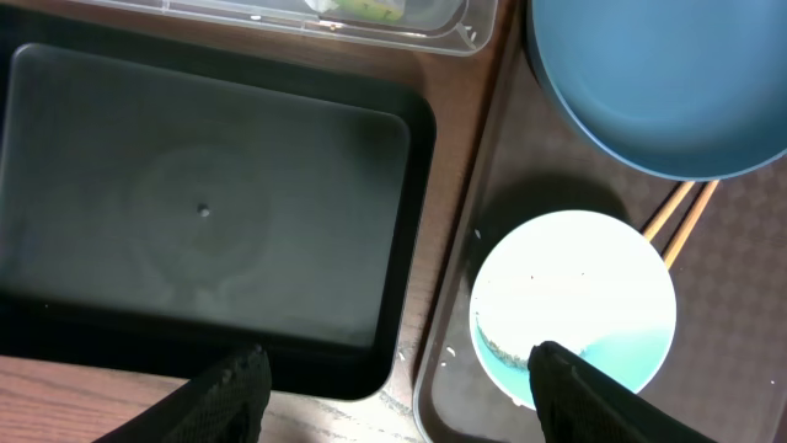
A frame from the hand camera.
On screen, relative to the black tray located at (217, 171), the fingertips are lower.
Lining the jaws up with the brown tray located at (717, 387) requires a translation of 25 centimetres right and 17 centimetres down.
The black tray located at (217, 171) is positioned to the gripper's left.
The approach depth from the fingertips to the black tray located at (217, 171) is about 18 centimetres.
